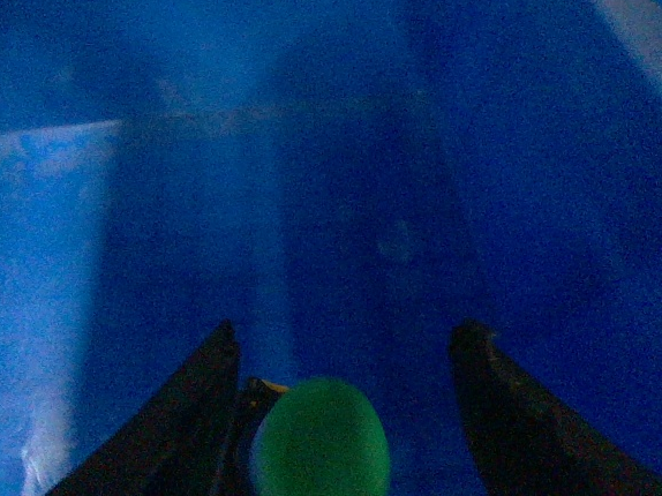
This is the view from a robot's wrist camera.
Q1. Need to align with the small green-capped push-button near x=318, y=448: what's my horizontal and vertical correction? Use a full sentence.
A1. Lining up the fingers on the small green-capped push-button near x=318, y=448 means moving them 0.2 inches to the left and 0.6 inches down.

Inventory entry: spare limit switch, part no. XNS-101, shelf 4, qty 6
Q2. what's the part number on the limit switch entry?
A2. The part number is XNS-101.

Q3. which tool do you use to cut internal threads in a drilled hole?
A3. A tap

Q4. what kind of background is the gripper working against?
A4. It's a dimly lit, mostly plain blue surface.

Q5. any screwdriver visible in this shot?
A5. No, none visible

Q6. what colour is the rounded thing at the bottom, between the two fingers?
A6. Green

